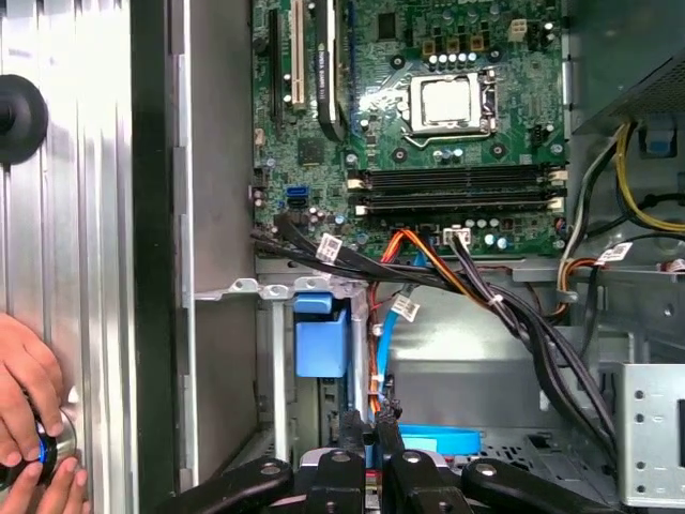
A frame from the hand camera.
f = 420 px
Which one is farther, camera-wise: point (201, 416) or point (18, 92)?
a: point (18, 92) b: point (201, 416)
a
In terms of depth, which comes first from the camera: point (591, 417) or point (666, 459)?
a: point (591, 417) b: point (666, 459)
b
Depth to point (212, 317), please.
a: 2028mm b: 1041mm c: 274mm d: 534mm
c
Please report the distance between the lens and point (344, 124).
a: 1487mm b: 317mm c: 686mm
b
